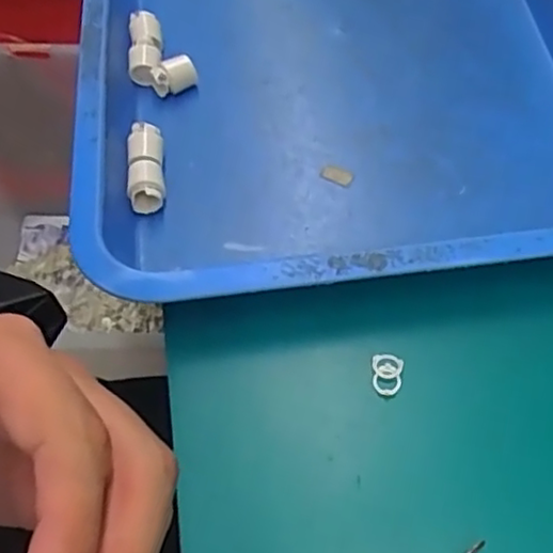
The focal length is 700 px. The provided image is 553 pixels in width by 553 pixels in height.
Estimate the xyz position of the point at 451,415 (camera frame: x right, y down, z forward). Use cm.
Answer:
(9.3, 7.4, 36.1)

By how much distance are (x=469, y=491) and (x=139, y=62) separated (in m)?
0.338

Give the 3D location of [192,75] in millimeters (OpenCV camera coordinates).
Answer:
(-54, -132, 465)

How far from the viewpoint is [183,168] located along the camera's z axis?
1.448 feet

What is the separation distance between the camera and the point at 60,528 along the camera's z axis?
0.169 metres

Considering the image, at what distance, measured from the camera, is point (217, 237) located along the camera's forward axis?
1.359 feet

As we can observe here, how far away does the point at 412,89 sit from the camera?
1.504 feet

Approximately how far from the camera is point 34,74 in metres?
1.026

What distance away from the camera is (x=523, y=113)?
459 millimetres

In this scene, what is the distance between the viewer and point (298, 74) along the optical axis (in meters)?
0.481

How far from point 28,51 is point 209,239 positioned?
2.486 ft

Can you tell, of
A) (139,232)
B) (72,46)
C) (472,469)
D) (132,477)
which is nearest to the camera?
(132,477)

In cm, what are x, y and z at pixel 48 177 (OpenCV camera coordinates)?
(-32.4, -14.3, 104.4)

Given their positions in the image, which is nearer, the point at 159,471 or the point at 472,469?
the point at 159,471

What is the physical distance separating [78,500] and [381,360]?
21.5cm

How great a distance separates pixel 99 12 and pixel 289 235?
0.211 meters

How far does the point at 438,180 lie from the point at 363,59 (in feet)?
0.372

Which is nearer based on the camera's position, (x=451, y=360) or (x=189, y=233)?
(x=451, y=360)

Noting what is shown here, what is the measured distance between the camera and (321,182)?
42.7cm

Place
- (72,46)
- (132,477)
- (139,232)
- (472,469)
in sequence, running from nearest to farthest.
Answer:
(132,477)
(472,469)
(139,232)
(72,46)

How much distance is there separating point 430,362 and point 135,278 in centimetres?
16.1

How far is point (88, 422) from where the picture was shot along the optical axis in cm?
18.4

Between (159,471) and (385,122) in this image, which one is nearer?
(159,471)
